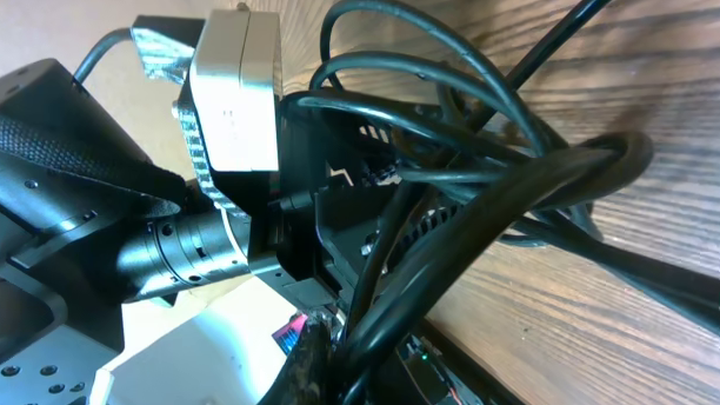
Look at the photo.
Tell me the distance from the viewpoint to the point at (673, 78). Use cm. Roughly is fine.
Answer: Estimated at 10 cm.
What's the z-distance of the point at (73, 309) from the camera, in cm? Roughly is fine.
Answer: Depth: 17 cm.
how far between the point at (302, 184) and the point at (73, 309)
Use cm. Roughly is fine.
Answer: Straight line: 12 cm.
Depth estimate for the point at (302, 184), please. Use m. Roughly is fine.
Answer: It's 0.15 m away.
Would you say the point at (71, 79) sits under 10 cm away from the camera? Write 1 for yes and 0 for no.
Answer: 0
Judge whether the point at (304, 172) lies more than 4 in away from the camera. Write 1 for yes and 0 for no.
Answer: 1
